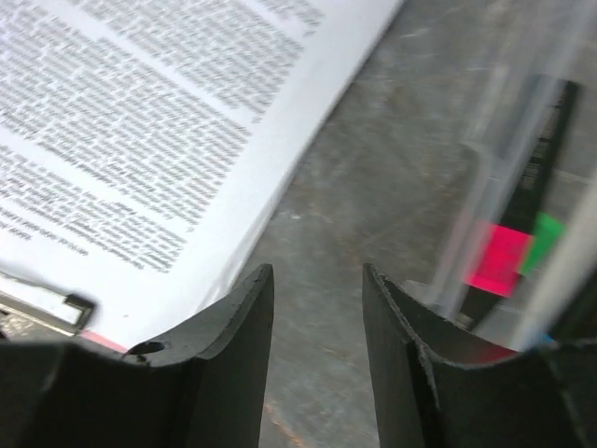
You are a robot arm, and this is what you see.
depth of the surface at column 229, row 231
22.3 centimeters
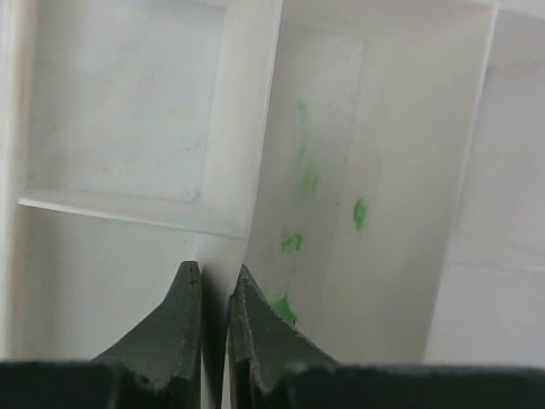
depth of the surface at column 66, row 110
14.0 centimeters
